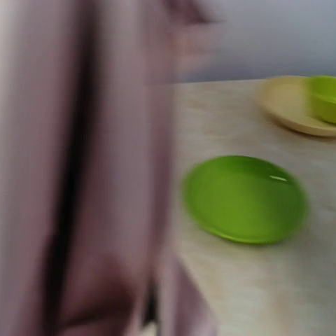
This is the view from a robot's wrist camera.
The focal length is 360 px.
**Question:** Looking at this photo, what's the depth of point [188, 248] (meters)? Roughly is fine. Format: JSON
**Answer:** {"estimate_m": 0.38}

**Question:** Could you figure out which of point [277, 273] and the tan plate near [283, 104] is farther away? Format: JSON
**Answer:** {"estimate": "tan plate near [283, 104]"}

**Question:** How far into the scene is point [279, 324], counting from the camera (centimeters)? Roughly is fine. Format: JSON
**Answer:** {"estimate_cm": 31}

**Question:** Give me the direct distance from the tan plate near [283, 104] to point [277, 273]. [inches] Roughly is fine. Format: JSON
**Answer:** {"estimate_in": 15}

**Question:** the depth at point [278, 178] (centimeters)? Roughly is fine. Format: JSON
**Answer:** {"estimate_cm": 46}

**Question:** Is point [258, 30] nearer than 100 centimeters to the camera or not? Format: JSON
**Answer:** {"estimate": true}

